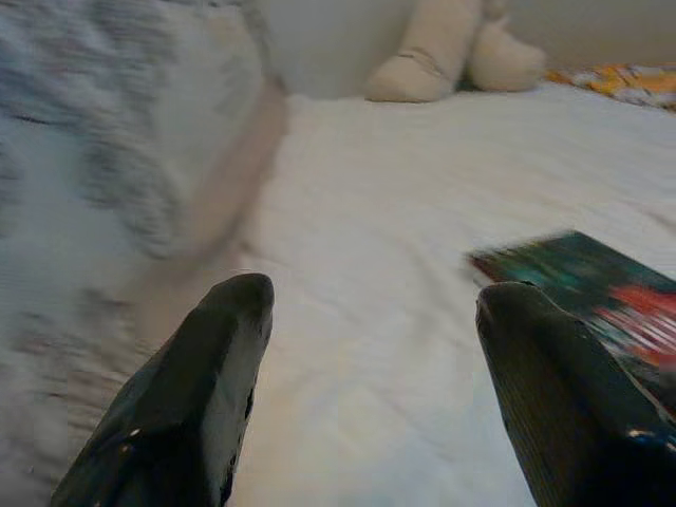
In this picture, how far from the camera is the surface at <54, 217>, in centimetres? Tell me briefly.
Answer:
The surface at <54, 217> sits about 24.2 centimetres away.
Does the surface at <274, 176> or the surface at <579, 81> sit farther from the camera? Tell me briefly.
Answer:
Looks like the surface at <579, 81>.
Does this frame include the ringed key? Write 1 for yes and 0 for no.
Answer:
0
